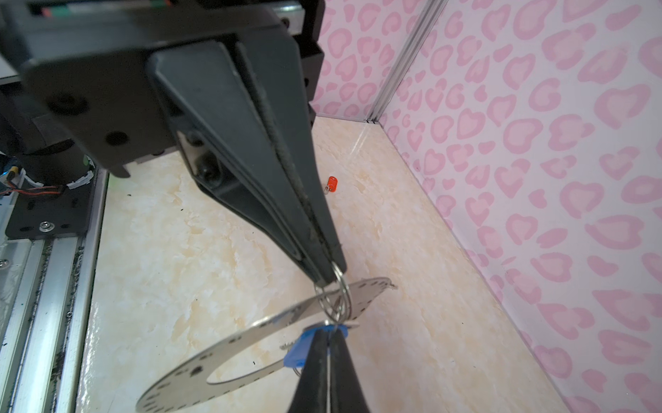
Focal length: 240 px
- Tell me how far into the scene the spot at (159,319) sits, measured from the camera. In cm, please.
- About 29.5 cm.
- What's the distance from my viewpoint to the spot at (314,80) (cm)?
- About 12.3 cm.
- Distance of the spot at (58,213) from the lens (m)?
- About 0.311 m.
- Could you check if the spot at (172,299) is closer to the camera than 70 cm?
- Yes.
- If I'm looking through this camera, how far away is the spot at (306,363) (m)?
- About 0.075 m.
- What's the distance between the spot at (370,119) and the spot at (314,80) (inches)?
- About 31.9 in.
